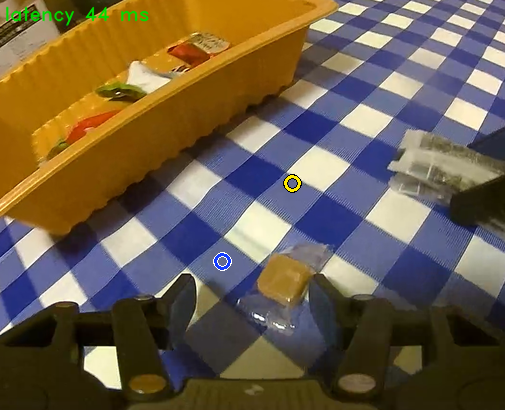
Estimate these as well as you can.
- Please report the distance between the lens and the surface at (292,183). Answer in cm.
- 21.0 cm
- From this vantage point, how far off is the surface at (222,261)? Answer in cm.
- 18.8 cm
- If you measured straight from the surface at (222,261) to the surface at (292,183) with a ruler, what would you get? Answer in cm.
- 6.2 cm
